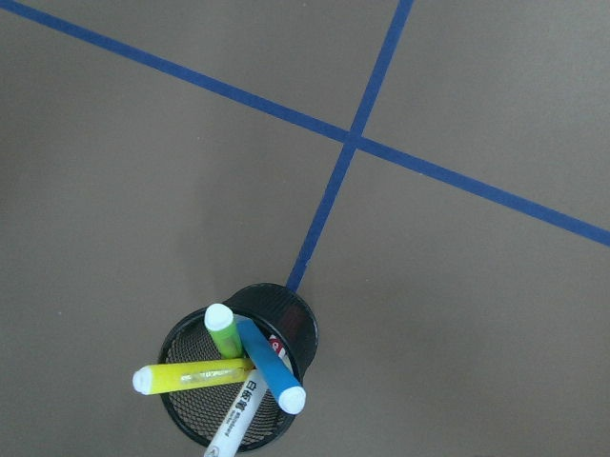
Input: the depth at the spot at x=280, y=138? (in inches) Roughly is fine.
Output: 14 inches
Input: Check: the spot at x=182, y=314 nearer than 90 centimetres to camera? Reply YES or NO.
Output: YES
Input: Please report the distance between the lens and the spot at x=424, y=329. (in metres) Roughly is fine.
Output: 0.33 metres
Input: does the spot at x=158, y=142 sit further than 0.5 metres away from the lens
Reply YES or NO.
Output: NO
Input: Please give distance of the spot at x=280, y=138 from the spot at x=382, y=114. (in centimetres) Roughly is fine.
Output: 8 centimetres
